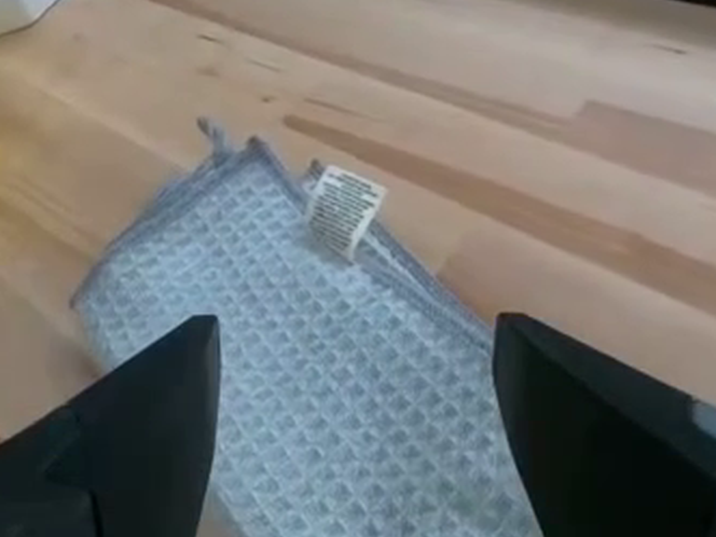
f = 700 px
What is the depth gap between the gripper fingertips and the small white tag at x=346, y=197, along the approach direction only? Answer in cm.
Only counting the approach direction, the small white tag at x=346, y=197 is forward of the fingertip plane by 17 cm.
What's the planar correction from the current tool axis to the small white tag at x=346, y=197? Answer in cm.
Aligning the claw with the small white tag at x=346, y=197 in the gripper's own frame takes 1 cm to the right and 3 cm down.
